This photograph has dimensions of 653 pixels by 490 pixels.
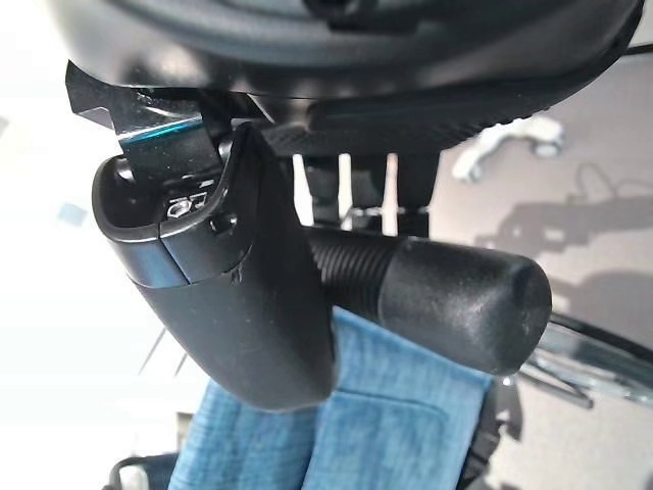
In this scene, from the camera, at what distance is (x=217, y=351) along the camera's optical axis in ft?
0.227

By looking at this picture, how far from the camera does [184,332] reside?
6.6 cm

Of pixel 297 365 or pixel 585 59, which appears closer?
pixel 585 59

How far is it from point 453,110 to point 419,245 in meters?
0.035

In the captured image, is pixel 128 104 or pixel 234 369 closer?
pixel 128 104

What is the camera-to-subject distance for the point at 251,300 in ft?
0.208

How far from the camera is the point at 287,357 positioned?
0.075 meters

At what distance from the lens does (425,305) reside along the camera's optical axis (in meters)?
0.075

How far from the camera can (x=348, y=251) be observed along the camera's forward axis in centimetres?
9.4

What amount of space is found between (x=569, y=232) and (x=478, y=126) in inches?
32.04

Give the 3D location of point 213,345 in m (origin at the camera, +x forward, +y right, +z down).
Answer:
(0.068, -0.025, 0.020)

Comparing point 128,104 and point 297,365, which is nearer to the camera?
point 128,104

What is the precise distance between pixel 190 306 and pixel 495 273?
0.065 m

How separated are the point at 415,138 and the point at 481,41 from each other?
0.026m

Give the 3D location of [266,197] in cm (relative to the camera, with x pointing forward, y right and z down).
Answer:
(6.2, -1.2, -1.1)

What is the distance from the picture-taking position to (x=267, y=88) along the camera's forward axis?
0.158 feet

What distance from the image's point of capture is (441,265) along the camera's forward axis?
2.99 inches

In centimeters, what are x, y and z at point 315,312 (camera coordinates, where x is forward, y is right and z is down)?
(8.0, -0.2, 1.5)

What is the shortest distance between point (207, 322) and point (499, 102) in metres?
0.072

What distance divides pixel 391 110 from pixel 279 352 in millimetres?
58

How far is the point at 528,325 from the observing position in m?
0.071
